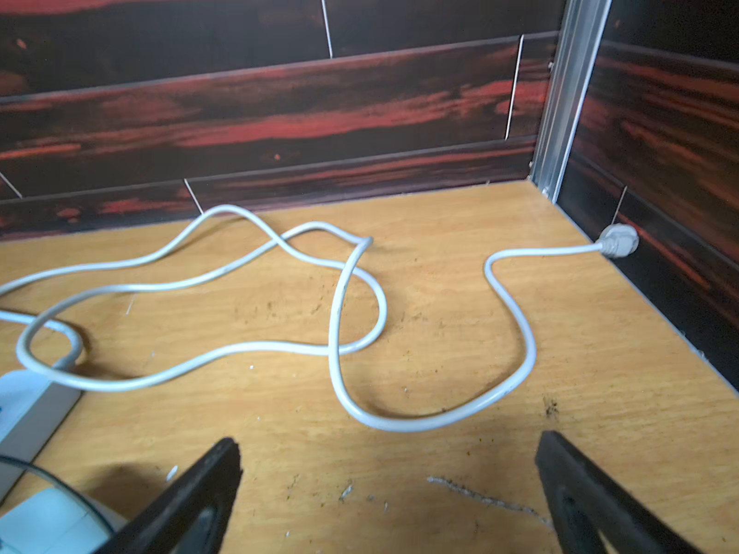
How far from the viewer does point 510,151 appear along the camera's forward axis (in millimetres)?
426

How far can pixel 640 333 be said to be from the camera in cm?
22.6

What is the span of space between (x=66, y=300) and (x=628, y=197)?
57.2 centimetres

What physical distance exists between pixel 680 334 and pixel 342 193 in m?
0.390

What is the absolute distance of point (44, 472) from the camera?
175mm

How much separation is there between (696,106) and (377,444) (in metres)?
0.349

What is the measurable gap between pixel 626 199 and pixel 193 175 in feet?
1.747

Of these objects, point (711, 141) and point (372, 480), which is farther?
point (711, 141)

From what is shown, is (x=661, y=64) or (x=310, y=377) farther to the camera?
(x=661, y=64)

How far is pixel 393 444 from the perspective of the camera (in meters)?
0.190

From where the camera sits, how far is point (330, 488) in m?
0.178

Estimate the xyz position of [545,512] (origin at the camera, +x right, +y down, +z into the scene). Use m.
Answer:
(0.091, 0.113, 0.156)

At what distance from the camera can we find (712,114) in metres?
0.229

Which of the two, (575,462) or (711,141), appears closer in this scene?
(575,462)

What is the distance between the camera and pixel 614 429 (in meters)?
0.181

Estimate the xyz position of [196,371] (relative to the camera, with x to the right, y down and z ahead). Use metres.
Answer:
(-0.134, 0.068, 0.248)

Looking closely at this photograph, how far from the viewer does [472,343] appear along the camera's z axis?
9.27 inches

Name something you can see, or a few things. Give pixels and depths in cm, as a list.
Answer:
- side walls [709,203]: 23.7 cm
